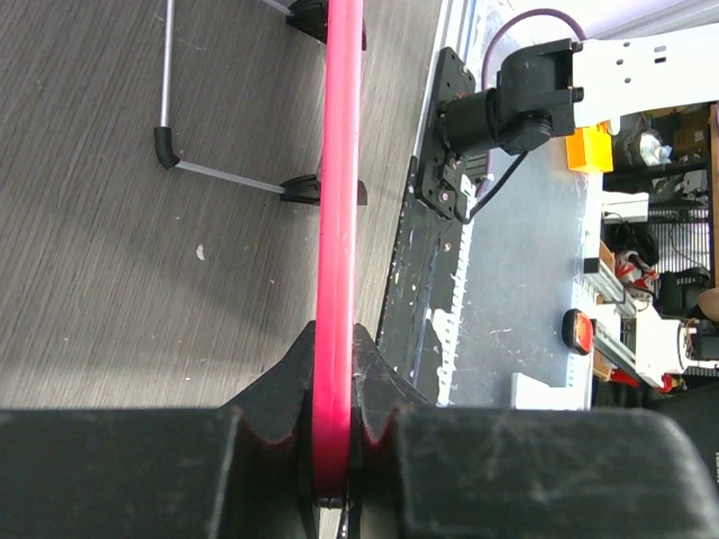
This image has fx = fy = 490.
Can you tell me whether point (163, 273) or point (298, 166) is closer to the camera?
Point (163, 273)
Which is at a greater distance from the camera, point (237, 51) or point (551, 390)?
Point (551, 390)
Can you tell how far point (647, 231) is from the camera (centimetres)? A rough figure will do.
387 centimeters
